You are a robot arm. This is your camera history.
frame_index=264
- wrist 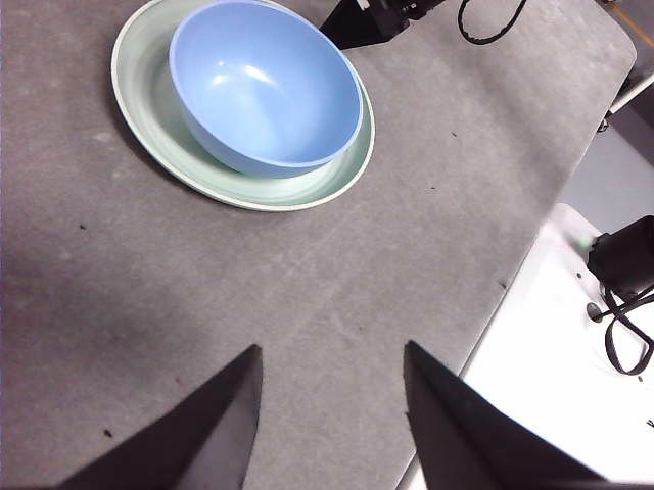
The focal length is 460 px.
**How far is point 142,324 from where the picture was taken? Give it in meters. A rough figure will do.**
0.28 m

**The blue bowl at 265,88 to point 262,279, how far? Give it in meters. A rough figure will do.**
0.17 m

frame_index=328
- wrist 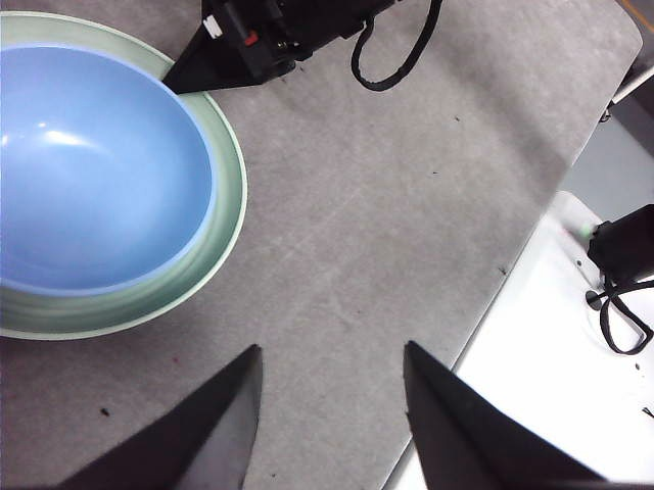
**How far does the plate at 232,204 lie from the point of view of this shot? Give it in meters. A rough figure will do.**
0.29 m

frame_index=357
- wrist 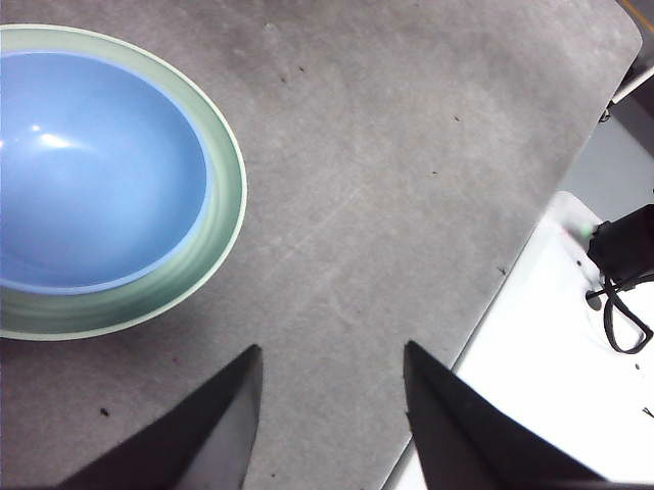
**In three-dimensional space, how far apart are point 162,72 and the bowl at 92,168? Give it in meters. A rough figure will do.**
0.07 m

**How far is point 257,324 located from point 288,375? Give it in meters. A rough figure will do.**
0.04 m

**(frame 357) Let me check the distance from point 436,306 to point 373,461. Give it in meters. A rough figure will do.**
0.13 m

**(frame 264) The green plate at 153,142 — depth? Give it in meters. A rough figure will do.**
0.31 m

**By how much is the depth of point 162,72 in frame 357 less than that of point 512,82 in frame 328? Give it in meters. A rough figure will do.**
0.25 m

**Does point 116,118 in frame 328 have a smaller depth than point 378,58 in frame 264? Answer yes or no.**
Yes

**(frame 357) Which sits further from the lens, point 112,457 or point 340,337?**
Point 340,337

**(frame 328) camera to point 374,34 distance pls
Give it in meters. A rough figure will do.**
0.46 m

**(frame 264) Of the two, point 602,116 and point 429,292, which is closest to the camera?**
Point 429,292

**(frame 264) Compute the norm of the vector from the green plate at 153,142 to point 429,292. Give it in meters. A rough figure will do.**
0.24 m

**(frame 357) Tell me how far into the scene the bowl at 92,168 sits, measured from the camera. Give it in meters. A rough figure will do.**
0.28 m

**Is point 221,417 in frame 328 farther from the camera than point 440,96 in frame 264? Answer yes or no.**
No

